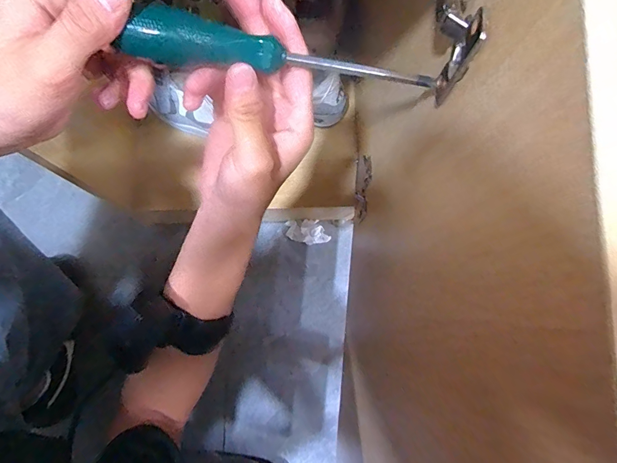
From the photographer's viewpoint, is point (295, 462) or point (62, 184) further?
point (62, 184)

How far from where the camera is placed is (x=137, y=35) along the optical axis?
0.643 ft

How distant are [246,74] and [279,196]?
1.283 ft

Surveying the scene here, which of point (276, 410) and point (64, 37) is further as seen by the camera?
point (276, 410)

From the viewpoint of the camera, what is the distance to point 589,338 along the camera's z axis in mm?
100

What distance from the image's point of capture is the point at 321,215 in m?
0.684

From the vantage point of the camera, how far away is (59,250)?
66.8 cm

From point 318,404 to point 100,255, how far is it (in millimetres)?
485

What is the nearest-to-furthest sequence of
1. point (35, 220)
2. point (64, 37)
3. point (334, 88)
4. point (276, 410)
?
point (64, 37) < point (334, 88) < point (276, 410) < point (35, 220)

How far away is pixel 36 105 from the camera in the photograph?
196 mm

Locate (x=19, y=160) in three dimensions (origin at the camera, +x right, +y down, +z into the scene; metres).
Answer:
(-0.564, -0.138, 0.698)

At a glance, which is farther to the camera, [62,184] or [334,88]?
[62,184]

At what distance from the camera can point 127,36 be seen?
0.195 m

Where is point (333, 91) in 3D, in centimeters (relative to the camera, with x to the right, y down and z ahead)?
(3.8, -21.6, 55.1)

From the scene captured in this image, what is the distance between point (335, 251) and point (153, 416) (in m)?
0.430

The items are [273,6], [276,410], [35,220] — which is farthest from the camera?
[35,220]

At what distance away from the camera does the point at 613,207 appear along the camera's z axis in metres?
0.100

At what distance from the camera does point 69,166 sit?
16.93 inches

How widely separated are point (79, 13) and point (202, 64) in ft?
0.206

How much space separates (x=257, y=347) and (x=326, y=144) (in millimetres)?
381

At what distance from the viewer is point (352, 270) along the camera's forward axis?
58.8 centimetres

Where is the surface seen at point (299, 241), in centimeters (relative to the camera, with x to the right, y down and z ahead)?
(-1.7, 1.9, 67.9)

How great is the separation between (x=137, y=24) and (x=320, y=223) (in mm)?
525
